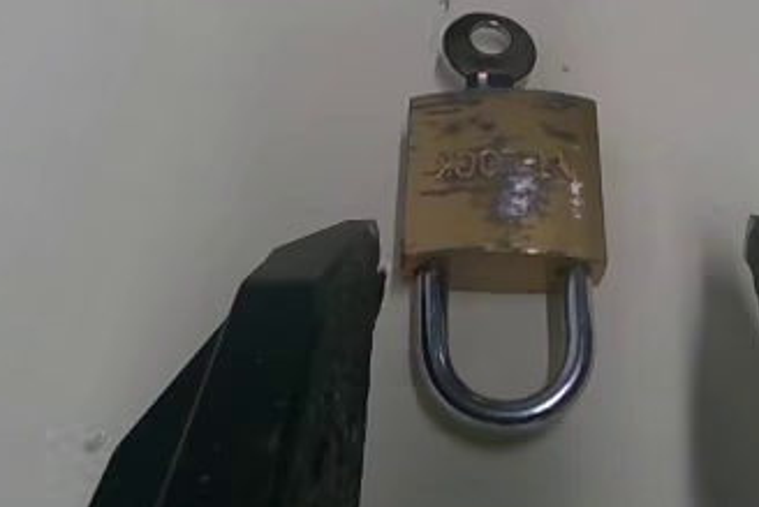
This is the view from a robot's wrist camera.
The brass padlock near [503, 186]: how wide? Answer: About 22 millimetres
